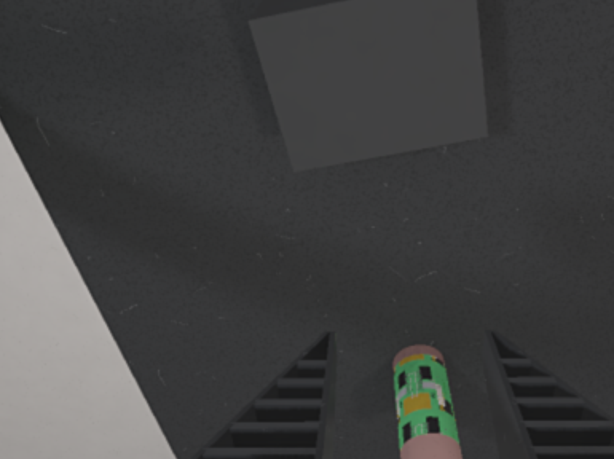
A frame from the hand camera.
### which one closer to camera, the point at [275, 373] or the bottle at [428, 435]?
bottle at [428, 435]

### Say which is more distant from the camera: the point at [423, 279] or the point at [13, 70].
point at [423, 279]

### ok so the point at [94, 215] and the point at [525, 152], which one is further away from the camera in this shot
point at [94, 215]

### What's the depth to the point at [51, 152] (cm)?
55.5

